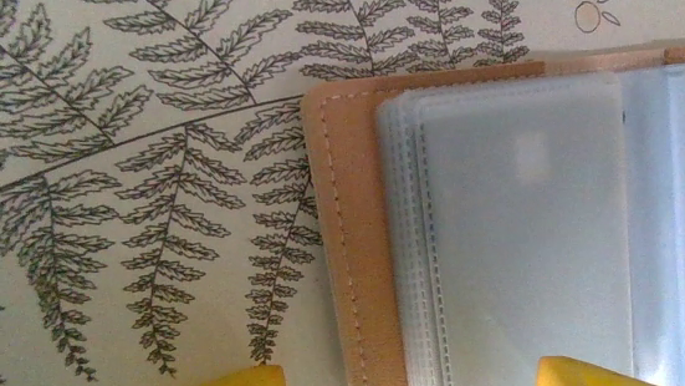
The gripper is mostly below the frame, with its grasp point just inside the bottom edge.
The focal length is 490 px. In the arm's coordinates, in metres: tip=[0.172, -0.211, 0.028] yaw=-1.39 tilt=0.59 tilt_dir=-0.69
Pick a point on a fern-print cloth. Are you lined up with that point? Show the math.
Fern-print cloth: at (167, 35)
Going straight down, the gripper lands at: (396, 372)
Offset right in the image ≈ -0.040 m
Offset up in the image ≈ 0.065 m
Image right, in the arm's axes = (cos(yaw), sin(yaw)) = (cos(-1.39), sin(-1.39)) = (0.180, -0.984)
Image up, in the arm's axes = (-sin(yaw), cos(yaw)) = (0.984, 0.180)
Move = offset right × image right + offset up × image up = -0.040 × (0.180, -0.984) + 0.065 × (0.984, 0.180) = (0.057, 0.051) m
Goal = tip + move = (0.172, -0.211) + (0.057, 0.051) = (0.229, -0.160) m
Length of the move = √(0.057² + 0.051²) = 0.076 m
Lined up (within 0.02 m)? 0.076 ≥ 0.02, so no
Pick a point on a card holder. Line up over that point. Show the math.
Card holder: at (587, 218)
Going straight down, the gripper lands at: (396, 372)
Offset right in the image ≈ 0.048 m
Offset up in the image ≈ 0.029 m
Image right, in the arm's axes = (cos(yaw), sin(yaw)) = (cos(-1.39), sin(-1.39)) = (0.180, -0.984)
Image up, in the arm's axes = (-sin(yaw), cos(yaw)) = (0.984, 0.180)
Move = offset right × image right + offset up × image up = 0.048 × (0.180, -0.984) + 0.029 × (0.984, 0.180) = (0.037, -0.042) m
Goal = tip + move = (0.172, -0.211) + (0.037, -0.042) = (0.209, -0.253) m
Length of the move = √(0.037² + (-0.042)²) = 0.056 m
Lined up before the move (within 0.02 m)? 0.056 ≥ 0.02, so no
